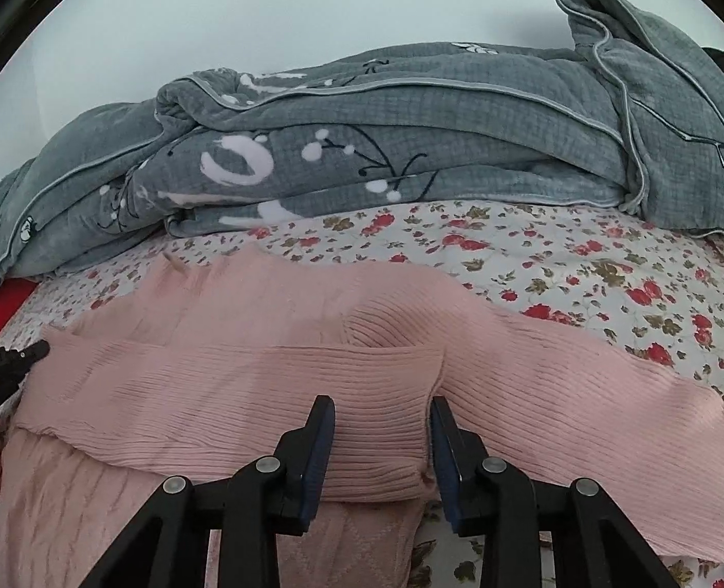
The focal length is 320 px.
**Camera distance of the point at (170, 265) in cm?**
About 27.7 cm.

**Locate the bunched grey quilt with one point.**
(426, 145)

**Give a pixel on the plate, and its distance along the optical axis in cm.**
This image doesn't seem to have a plate in it.

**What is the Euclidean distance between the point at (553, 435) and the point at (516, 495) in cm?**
They're about 6.3 cm apart.

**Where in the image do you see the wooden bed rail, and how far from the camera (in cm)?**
I can't see the wooden bed rail here.

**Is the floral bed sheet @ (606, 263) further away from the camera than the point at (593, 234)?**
No.

